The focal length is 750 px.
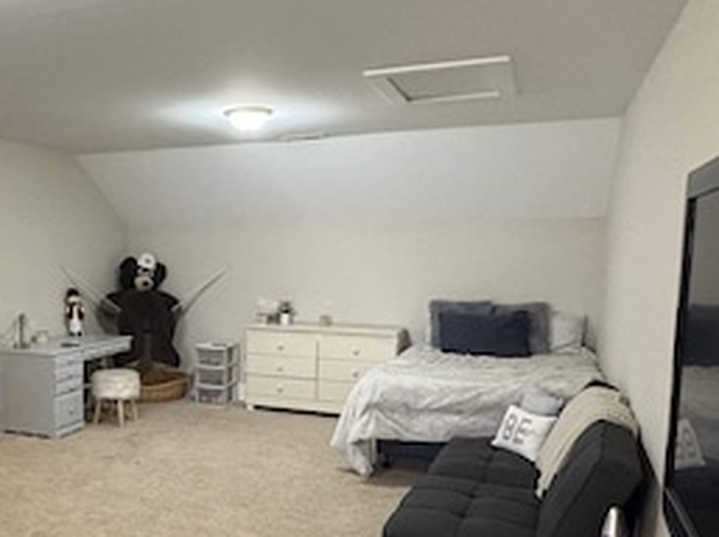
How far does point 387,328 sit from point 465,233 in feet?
3.31

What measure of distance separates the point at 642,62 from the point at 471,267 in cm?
294

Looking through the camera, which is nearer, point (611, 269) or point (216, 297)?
point (611, 269)

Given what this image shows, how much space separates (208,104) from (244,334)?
10.2 feet

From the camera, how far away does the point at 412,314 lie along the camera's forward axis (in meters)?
6.76

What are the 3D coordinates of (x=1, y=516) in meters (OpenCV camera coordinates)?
(-1.89, 1.32, 3.54)

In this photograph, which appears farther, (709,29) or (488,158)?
(488,158)

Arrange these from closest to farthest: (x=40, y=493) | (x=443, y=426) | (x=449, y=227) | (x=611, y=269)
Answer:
1. (x=40, y=493)
2. (x=443, y=426)
3. (x=611, y=269)
4. (x=449, y=227)

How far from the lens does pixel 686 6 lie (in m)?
3.02

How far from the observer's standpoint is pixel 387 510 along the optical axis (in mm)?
4084

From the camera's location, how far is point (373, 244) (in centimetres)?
686

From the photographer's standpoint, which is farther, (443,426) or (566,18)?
(443,426)

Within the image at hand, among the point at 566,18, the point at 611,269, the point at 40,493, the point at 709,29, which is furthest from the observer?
the point at 611,269

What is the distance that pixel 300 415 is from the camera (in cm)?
649

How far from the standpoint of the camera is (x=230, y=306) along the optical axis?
7117 millimetres

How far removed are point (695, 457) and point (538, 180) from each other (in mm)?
4711

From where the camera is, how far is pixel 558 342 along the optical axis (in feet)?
20.4

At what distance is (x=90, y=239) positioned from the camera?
663 centimetres

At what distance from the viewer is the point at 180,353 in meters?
7.20

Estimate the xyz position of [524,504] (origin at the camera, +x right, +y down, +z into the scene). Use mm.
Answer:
(641, 987, 3213)

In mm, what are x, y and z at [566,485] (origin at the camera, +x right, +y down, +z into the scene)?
(650, 734, 2632)

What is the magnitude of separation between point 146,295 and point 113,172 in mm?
1169

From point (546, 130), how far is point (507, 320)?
1.40 m
